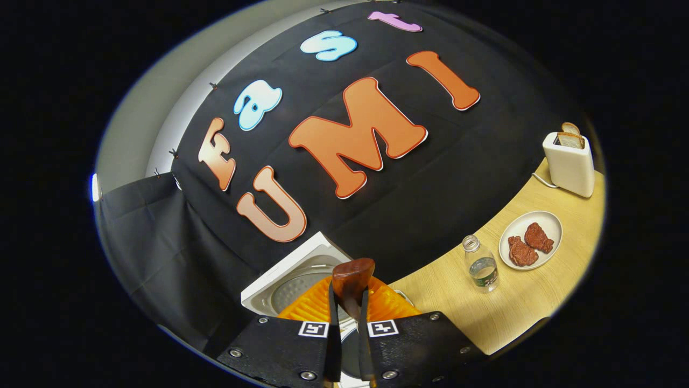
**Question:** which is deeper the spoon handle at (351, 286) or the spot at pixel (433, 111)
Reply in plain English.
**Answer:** The spot at pixel (433, 111) is more distant.

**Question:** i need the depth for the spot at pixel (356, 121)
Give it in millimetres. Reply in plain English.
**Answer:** 477 millimetres.

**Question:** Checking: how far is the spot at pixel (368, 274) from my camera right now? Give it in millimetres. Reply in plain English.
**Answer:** About 105 millimetres.

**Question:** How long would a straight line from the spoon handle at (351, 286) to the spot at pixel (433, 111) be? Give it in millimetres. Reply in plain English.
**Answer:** About 552 millimetres, straight-line.

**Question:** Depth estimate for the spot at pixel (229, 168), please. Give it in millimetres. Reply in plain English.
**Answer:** 620 millimetres from the camera.

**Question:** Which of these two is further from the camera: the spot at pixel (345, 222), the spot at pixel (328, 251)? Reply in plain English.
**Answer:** The spot at pixel (345, 222) is deeper.

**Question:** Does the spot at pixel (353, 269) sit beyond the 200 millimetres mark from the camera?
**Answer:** nope

